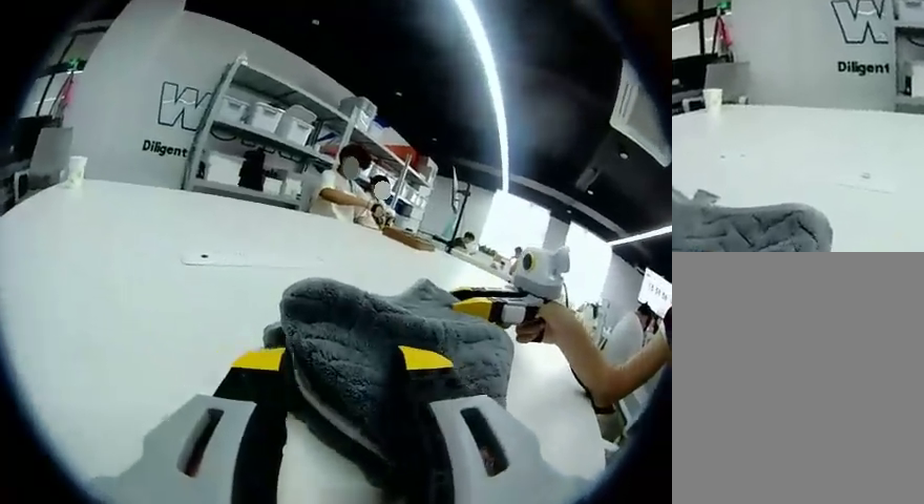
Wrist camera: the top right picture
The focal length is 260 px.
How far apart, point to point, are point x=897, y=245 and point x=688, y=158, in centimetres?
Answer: 35.3
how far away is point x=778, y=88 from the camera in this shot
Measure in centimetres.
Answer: 263.9
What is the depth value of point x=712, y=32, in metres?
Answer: 3.614
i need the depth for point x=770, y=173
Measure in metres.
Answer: 0.360
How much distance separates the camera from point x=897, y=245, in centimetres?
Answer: 20.0
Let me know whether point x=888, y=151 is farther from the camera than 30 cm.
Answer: yes
